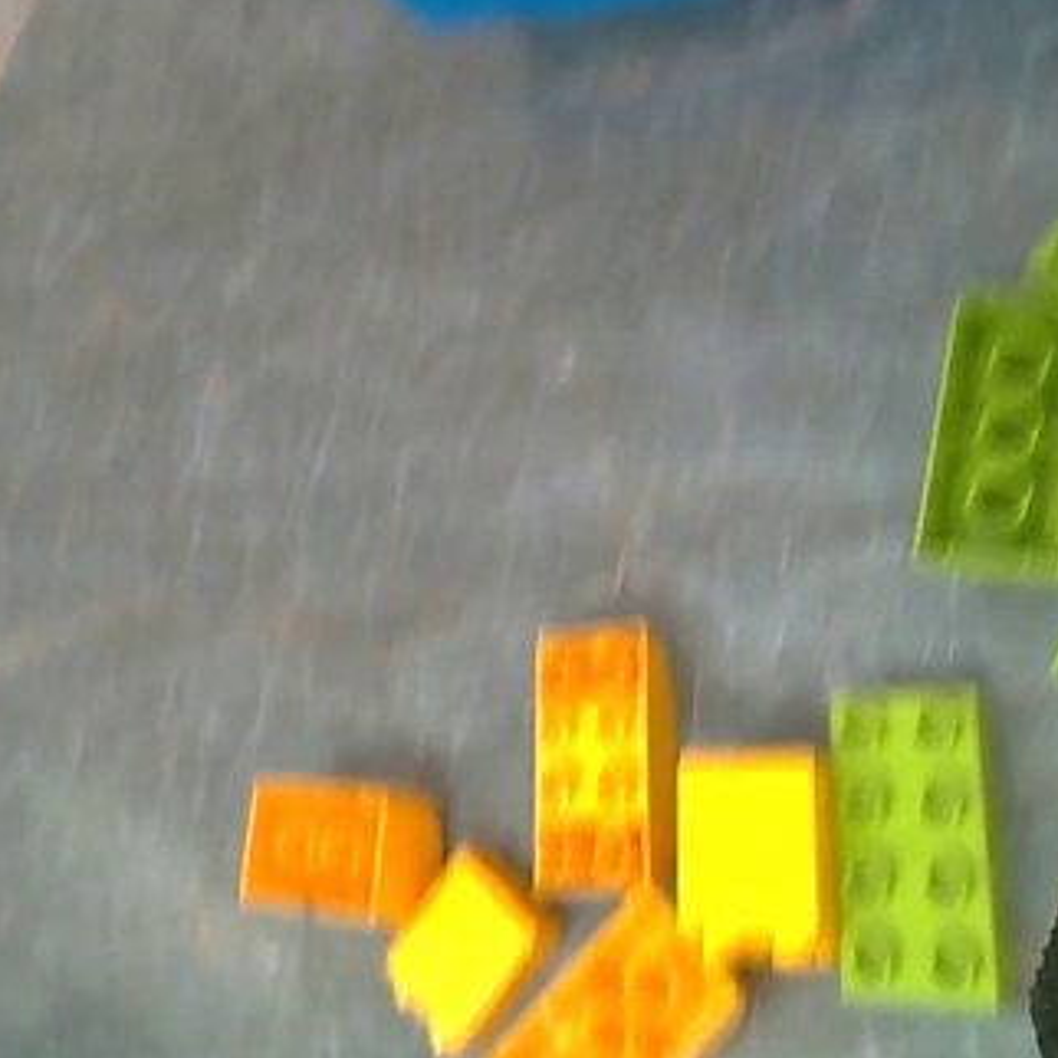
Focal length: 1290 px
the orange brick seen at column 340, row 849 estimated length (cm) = 5.6
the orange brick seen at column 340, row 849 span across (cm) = 3.5
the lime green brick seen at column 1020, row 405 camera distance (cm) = 28.6
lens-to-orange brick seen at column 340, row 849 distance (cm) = 34.7
